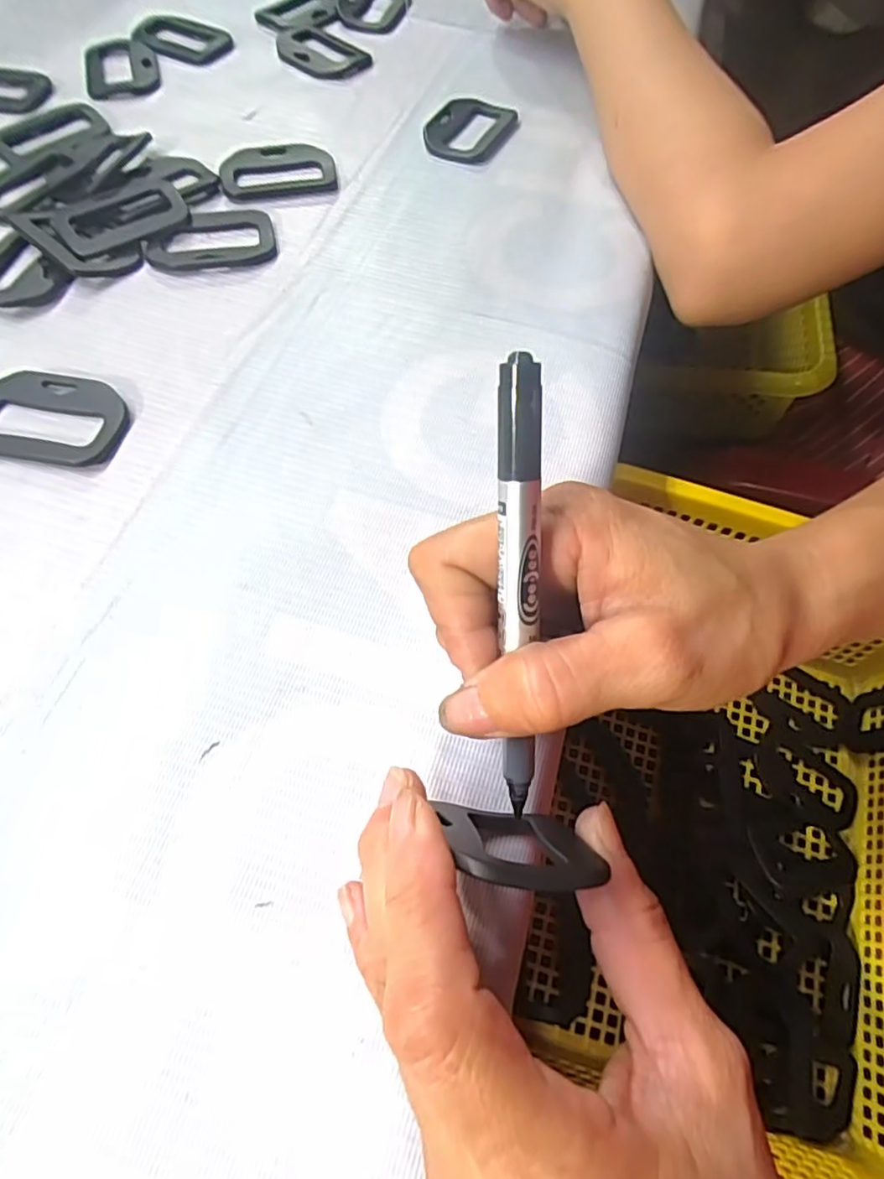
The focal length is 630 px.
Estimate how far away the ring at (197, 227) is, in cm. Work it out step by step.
Edge pixels: (144, 249), (277, 239)
True size ~ 6.6 cm
Size in the image = sqrt((277 - 144)**2 + (249 - 239)**2) = 133 px
Depth = focal length * true size / size in the image = 630 * 6.6 / 133 = 31.3 cm
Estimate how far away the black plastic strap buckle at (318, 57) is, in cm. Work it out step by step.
Edge pixels: (278, 33), (362, 72)
True size ~ 5.9 cm
Size in the image = sqrt((362 - 278)**2 + (72 - 33)**2) = 93 px
Depth = focal length * true size / size in the image = 630 * 5.9 / 93 = 40.0 cm
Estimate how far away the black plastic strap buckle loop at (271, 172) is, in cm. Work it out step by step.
Edge pixels: (219, 178), (336, 166)
True size ~ 6.3 cm
Size in the image = sqrt((336 - 219)**2 + (178 - 166)**2) = 118 px
Depth = focal length * true size / size in the image = 630 * 6.3 / 118 = 33.6 cm
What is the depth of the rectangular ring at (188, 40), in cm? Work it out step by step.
Edge pixels: (137, 26), (229, 53)
True size ~ 6.2 cm
Size in the image = sqrt((229 - 137)**2 + (53 - 26)**2) = 96 px
Depth = focal length * true size / size in the image = 630 * 6.2 / 96 = 40.7 cm
